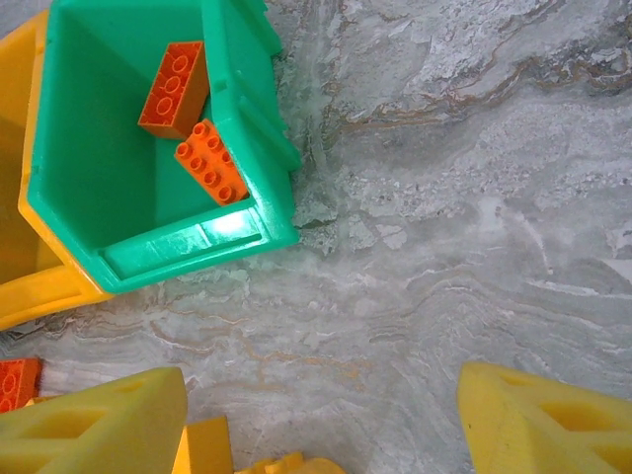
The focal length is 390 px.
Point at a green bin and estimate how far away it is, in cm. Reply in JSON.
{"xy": [111, 190], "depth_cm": 22.9}
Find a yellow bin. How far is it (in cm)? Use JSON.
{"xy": [42, 280], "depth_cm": 22.7}
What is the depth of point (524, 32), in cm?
19.6
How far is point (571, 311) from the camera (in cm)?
15.8
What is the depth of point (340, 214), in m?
0.211
